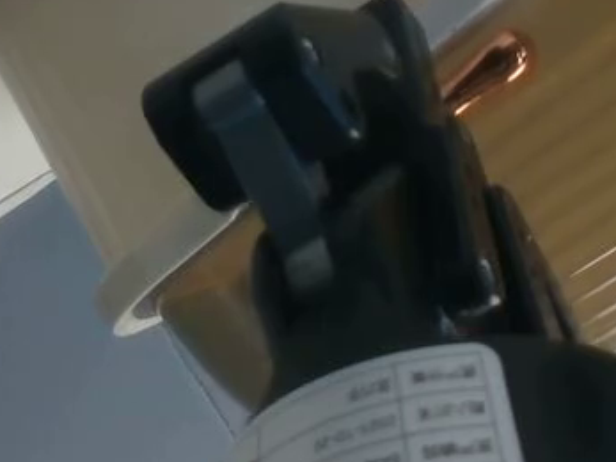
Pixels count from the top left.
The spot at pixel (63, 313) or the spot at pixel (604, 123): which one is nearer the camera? the spot at pixel (604, 123)
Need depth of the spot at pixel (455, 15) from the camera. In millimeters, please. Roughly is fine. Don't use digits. two hundred seventy-five millimetres
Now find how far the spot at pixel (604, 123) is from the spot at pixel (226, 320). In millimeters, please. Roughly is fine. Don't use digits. one hundred thirty-four millimetres
